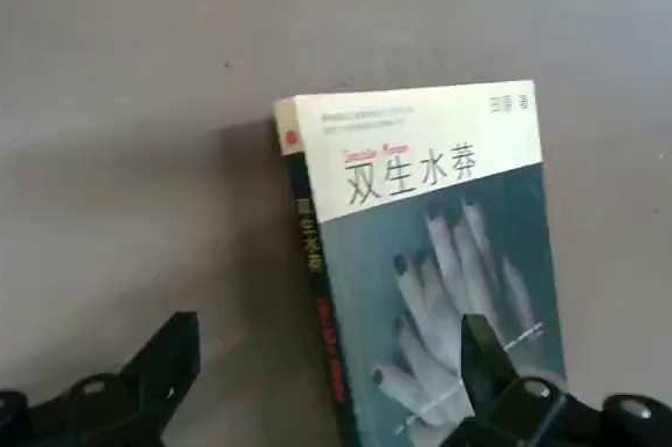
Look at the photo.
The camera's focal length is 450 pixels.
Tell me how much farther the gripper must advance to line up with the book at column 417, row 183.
Approximately 6.1 cm
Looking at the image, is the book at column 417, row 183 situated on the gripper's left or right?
Right
